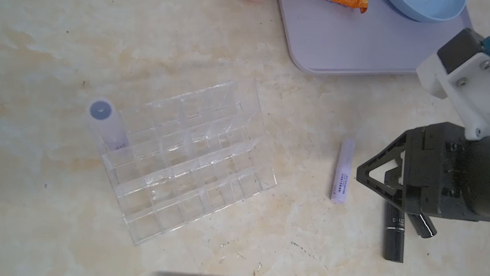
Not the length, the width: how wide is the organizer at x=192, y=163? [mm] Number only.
124

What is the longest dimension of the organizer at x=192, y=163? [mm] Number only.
176

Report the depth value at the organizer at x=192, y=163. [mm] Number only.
278

